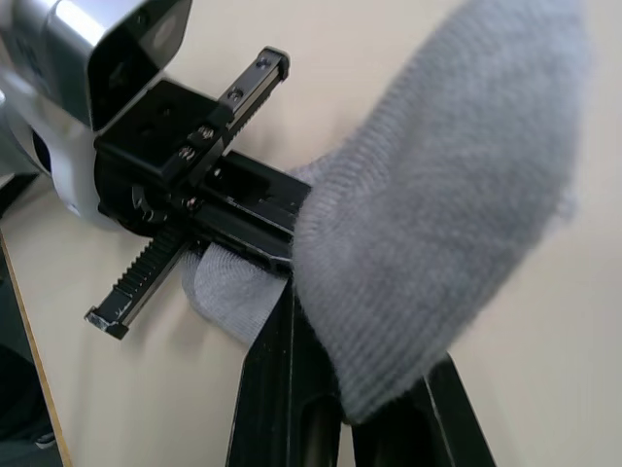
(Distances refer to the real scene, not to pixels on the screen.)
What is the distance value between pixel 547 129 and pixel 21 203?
0.26 m

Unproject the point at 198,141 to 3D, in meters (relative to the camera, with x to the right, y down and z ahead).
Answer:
(-0.037, -0.029, 0.125)

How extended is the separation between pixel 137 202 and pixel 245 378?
0.10 meters

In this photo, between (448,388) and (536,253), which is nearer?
(448,388)

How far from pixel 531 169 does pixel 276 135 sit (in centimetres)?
14.6

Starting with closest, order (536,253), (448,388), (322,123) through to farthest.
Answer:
(448,388), (536,253), (322,123)

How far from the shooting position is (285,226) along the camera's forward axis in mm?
129

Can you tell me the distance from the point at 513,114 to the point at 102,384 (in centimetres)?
16.9

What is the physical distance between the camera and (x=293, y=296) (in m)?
0.07

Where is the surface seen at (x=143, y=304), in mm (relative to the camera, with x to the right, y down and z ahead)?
(-60, 26, 135)

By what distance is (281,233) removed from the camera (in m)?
0.13

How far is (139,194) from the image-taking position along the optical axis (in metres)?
0.13

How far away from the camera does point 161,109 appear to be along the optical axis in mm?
130

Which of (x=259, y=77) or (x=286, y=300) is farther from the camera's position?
(x=259, y=77)

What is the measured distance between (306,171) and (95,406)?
0.422 feet

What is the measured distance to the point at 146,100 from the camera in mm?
130

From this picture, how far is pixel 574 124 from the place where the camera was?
0.07 m

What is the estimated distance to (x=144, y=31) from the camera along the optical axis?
0.334ft

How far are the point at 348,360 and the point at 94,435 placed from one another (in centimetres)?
13.3

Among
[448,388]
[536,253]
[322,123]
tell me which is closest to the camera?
[448,388]

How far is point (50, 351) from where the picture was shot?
0.17m

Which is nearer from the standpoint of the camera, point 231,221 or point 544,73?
point 544,73

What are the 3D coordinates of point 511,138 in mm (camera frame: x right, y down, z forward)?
(35, -16, 65)
